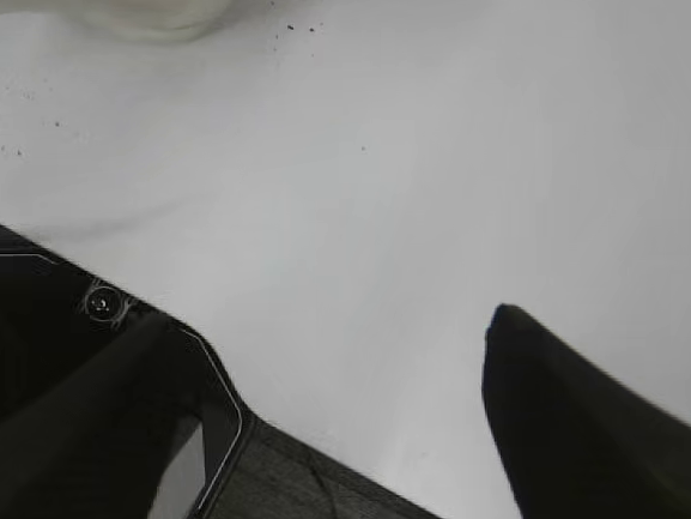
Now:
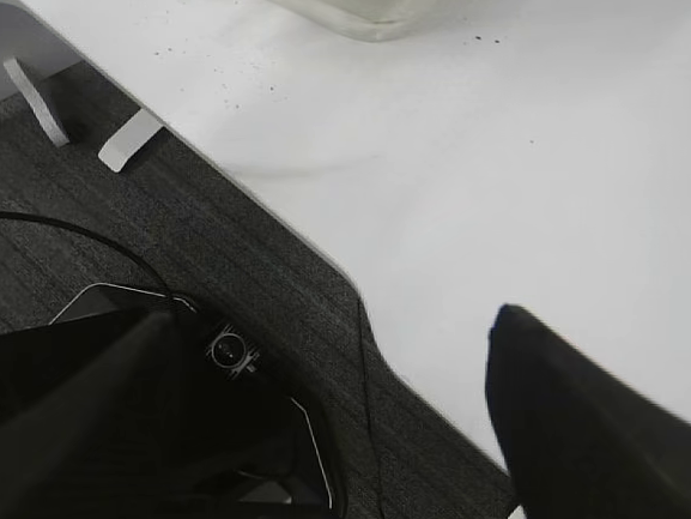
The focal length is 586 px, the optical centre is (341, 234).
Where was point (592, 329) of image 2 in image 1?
[443, 340]
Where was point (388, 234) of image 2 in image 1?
[232, 280]
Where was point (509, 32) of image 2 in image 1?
[324, 18]
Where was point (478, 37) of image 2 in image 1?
[290, 27]
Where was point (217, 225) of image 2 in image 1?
hidden
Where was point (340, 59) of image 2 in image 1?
[134, 74]
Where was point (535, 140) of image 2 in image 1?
[369, 149]
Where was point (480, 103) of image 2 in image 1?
[305, 112]
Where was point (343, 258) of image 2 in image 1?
[188, 316]
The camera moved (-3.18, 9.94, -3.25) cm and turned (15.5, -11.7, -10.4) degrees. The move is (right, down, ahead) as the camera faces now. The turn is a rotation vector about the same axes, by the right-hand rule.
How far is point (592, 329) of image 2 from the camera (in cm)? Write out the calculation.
Match in image 1: (443, 340)
Lens distortion: small
With the camera's turn undone = (443, 340) rotated by (-15.5, 11.7, 10.4) degrees = (549, 561)
Parallax in y = 561 − 329 = 232 px
Pixels from centre = 561 − 234 = 327 px
Depth = (focal length × move down − pixels from centre × move ahead) / parallax = (586 × 9.94 − 327 × (-3.25)) / 232 = (5824.84 − (-1062.75)) / 232 = 6887.59 / 232 = 29.7 cm
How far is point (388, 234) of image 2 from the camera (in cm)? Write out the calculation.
Match in image 1: (232, 280)
Lens distortion: small
With the camera's turn undone = (232, 280) rotated by (-15.5, 11.7, 10.4) degrees = (329, 434)
Parallax in y = 434 − 234 = 200 px
Pixels from centre = 434 − 234 = 200 px
Depth = (focal length × move down − pixels from centre × move ahead) / parallax = (586 × 9.94 − 200 × (-3.25)) / 200 = (5824.84 − (-650)) / 200 = 6474.84 / 200 = 32.4 cm
